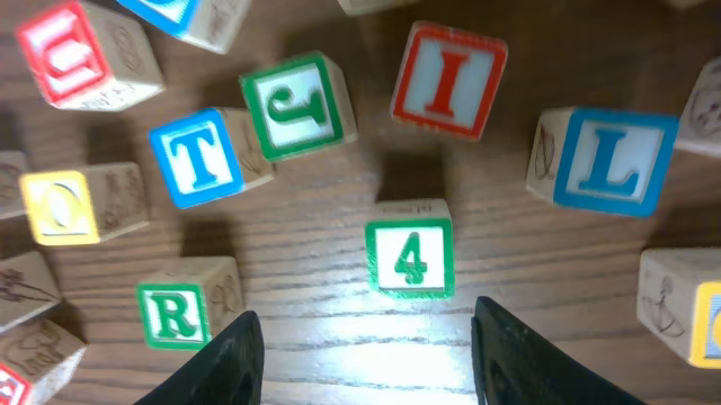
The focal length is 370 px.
how far is the green block at column 409, row 230 away from the gripper tips
Measure in metres. Round it.
Answer: 0.04 m.
How far left or right should I steer the arm to line up with the wooden block at column 83, row 44? Measure in metres. Round it.
Answer: 0.10 m left.
What is the lateral distance, with direction, from the gripper tips to the blue-lettered block at column 602, row 152? Measure in metres. Round it.
Answer: 0.07 m right.
Before grasping the red-bordered cube at column 454, row 60, does the gripper need to go left?
Answer: No.
